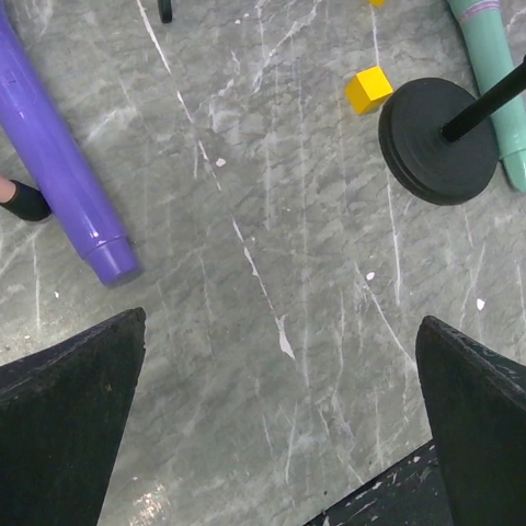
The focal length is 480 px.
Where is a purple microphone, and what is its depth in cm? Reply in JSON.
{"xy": [38, 143], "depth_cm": 27.7}
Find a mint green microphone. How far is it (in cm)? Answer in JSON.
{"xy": [487, 49], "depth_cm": 42.5}
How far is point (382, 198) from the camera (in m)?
0.388
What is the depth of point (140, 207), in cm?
32.0
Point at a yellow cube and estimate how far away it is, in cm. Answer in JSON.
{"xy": [369, 88], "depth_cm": 37.5}
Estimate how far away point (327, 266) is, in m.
0.360
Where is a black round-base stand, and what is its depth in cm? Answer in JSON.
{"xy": [436, 153], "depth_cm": 39.4}
